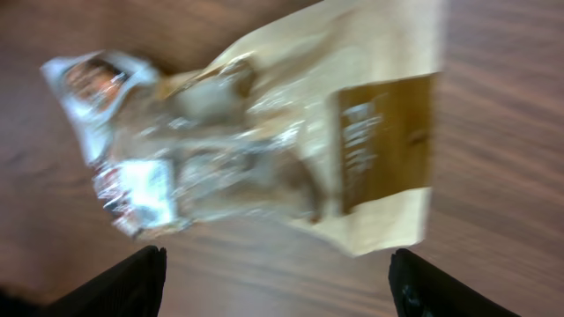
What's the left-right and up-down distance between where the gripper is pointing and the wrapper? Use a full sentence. Aiming the tool tip at the wrapper without moving forward requires 0.0 inches right and 0.7 inches up.
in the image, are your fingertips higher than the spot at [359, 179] No.
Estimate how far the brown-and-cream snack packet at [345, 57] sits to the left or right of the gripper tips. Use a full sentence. I need to move sideways to line up with the brown-and-cream snack packet at [345, 57], and the move is 1.3 inches right.
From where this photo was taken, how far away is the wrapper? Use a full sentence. The wrapper appears at a camera distance of 6.2 inches.
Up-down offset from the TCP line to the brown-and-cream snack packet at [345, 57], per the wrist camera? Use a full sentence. Seen from the wrist camera, the brown-and-cream snack packet at [345, 57] sits off the gripper axis vertically, at 2.2 inches up.
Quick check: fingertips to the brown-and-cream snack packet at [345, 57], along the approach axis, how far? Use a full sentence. Only counting the approach direction, the brown-and-cream snack packet at [345, 57] is forward of the fingertip plane by 3.2 inches.
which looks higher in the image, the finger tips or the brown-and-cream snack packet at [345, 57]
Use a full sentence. The brown-and-cream snack packet at [345, 57] is higher in the image.
